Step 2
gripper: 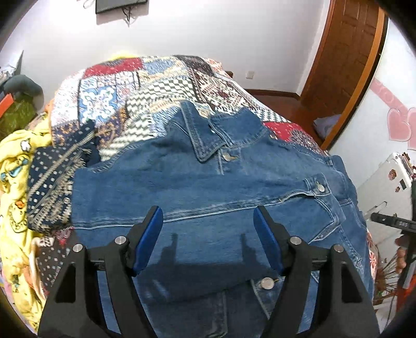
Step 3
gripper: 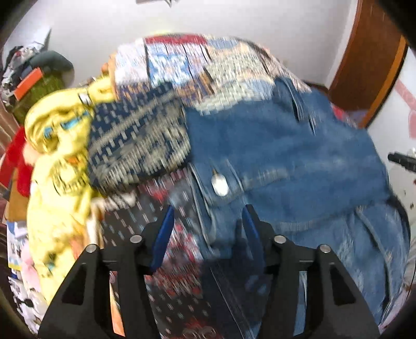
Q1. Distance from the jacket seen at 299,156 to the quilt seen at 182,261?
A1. 22.0 cm.

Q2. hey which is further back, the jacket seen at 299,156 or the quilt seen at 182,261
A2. The jacket.

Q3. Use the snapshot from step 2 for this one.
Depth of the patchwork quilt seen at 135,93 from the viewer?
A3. 38.3 cm.

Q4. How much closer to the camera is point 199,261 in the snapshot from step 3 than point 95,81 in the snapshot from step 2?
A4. 20.6 cm.

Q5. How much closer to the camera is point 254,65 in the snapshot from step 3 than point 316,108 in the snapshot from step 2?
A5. 115.5 cm.

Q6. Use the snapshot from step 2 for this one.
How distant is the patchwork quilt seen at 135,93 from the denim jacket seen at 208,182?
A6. 34.4 cm.

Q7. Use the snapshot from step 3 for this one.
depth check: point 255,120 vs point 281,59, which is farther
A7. Point 281,59.

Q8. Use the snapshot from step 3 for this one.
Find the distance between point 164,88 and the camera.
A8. 36.4 cm.

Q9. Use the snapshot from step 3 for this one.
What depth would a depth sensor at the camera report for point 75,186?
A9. 21.2 cm.

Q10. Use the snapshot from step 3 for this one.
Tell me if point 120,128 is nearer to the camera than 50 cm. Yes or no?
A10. Yes.

